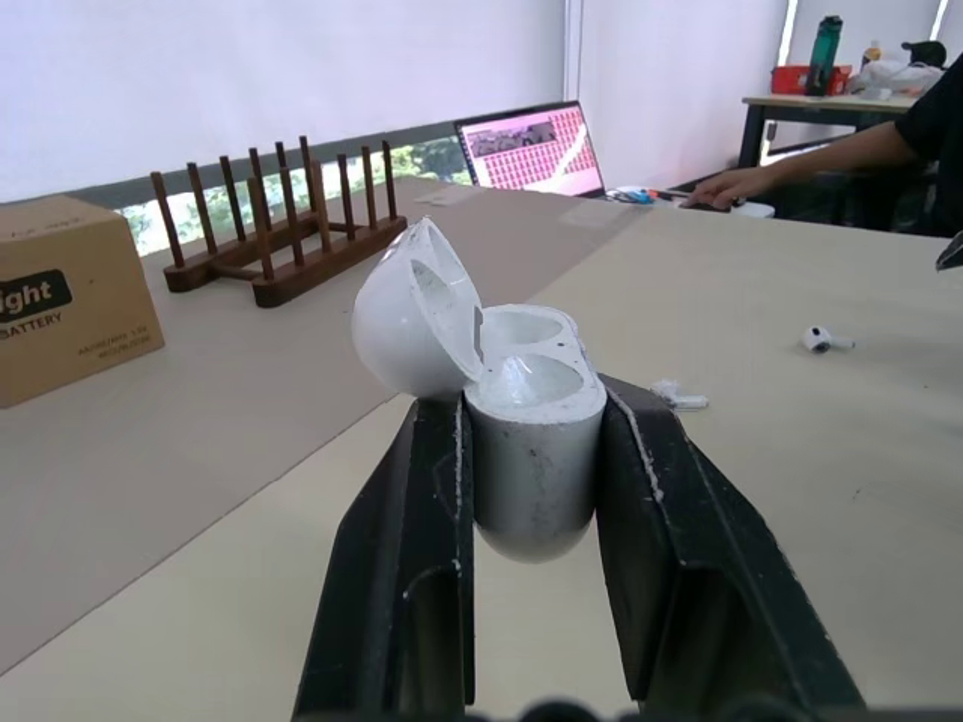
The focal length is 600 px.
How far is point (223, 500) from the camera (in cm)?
25.0
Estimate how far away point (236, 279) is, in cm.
47.0
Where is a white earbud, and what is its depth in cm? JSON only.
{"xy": [817, 339], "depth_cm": 35.4}
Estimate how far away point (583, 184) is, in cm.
116.8
